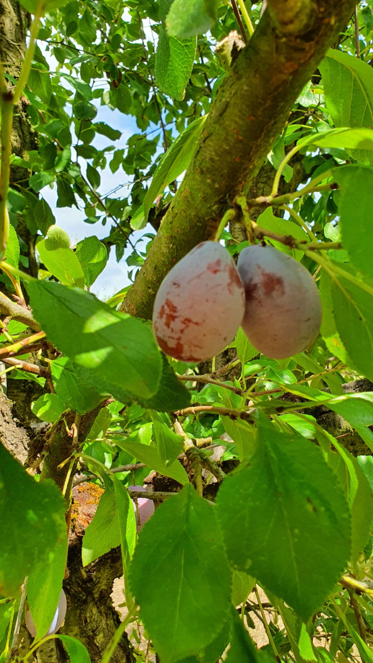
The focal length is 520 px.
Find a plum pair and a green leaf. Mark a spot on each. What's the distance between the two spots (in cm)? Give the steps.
Plum pair: pixel (236, 302), depth ~ 19.8 cm
Green leaf: pixel (285, 520), depth ~ 20.6 cm
Difference in the image plane ~ 8.8 cm
Depth difference = 20.6 - 19.8 = 0.8 cm
Distance = sqrt(difference in the image plane**2 + depth difference**2) = sqrt(8.8**2 + 0.8**2) = 8.8 cm
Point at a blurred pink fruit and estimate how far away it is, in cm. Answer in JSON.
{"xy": [55, 620], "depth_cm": 45.5}
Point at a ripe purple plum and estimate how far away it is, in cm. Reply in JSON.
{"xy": [199, 304], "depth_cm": 19.4}
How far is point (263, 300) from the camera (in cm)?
21.6
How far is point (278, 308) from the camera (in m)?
0.212
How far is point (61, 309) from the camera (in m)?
0.199
